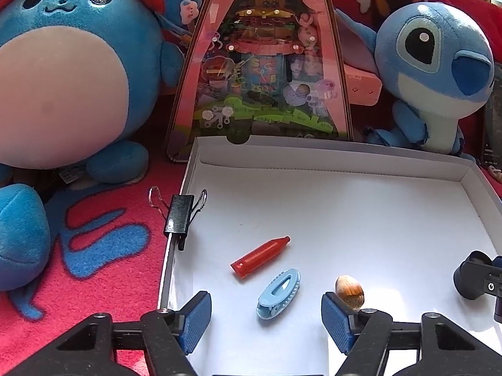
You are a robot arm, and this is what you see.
(1) Which way should the brown nut at column 350, row 291 slide to reach the farther side edge of the photo, right or left?
a) right b) left
Solution: b) left
(2) Which way, left or right in the image, would the red crayon be shoved if the brown nut at column 350, row 291 were pushed straight into it?
a) right b) left
Solution: b) left
